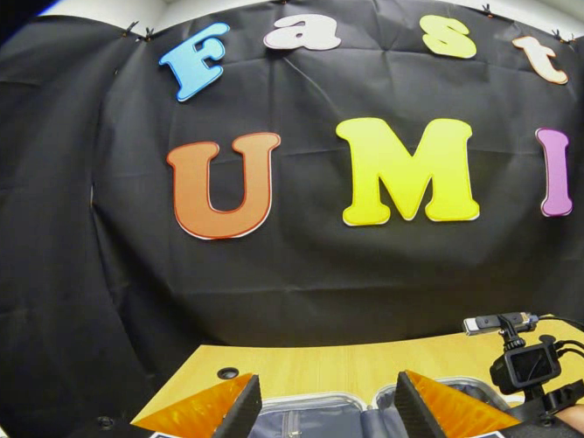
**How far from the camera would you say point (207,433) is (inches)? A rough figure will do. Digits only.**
3

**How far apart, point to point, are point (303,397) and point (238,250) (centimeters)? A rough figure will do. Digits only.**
43

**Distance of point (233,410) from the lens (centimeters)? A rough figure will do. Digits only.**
9

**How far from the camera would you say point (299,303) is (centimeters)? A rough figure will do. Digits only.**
66

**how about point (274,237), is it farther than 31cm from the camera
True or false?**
true

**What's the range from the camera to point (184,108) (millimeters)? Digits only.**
718

